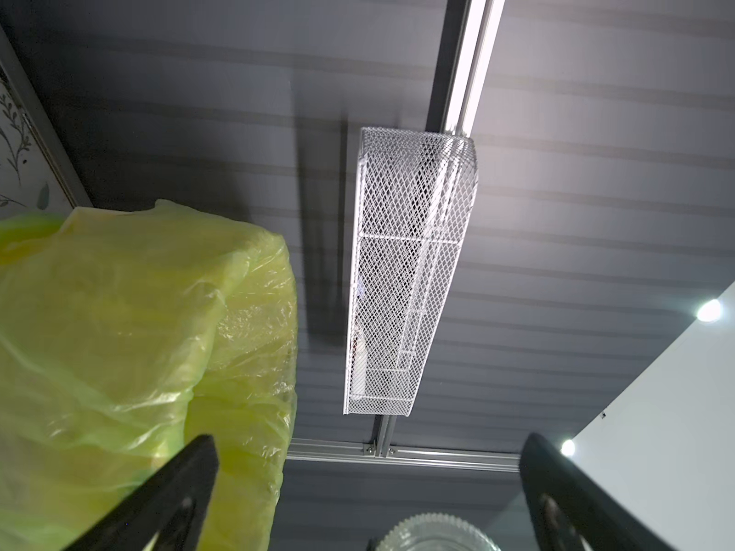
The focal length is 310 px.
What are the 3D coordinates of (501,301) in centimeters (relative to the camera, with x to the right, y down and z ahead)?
(22.3, 4.1, 51.4)

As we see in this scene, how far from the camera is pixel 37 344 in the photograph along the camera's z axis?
0.380 feet

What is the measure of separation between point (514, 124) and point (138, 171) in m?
0.470

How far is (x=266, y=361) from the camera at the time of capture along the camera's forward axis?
344 mm

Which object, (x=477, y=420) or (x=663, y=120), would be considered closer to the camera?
(x=663, y=120)

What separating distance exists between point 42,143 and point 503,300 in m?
0.635

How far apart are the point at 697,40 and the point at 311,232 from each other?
0.461 m

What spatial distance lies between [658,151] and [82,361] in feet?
1.789

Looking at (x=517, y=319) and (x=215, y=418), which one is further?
(x=517, y=319)

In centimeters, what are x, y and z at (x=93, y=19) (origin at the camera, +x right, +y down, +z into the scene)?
(-27.2, -23.9, 30.6)

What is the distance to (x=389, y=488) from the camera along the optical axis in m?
0.787

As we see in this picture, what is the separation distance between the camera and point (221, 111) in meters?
0.355

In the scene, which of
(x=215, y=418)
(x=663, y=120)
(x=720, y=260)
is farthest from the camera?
(x=720, y=260)

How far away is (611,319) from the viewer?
1.730ft

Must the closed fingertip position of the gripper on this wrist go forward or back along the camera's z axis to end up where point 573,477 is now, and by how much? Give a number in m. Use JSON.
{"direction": "back", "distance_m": 0.021}

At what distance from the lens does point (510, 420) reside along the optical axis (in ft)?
2.416

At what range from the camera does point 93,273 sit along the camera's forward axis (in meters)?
0.135

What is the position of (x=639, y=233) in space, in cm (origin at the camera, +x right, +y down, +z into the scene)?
(37.8, -5.5, 42.8)

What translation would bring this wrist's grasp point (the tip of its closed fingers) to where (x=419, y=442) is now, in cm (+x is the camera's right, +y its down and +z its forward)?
(13.7, 36.2, 72.2)

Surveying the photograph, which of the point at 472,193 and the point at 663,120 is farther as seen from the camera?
the point at 663,120

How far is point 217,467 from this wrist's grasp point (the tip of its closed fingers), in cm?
4.8

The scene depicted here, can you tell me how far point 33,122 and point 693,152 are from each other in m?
0.750

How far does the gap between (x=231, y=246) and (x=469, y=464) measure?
88.7cm

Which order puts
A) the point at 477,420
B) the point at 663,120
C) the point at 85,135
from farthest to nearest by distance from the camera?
1. the point at 477,420
2. the point at 85,135
3. the point at 663,120

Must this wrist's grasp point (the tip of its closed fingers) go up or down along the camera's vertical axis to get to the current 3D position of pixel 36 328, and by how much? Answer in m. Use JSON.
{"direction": "up", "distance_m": 0.031}

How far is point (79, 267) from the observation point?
0.440ft

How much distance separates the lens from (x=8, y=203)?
12.19 inches
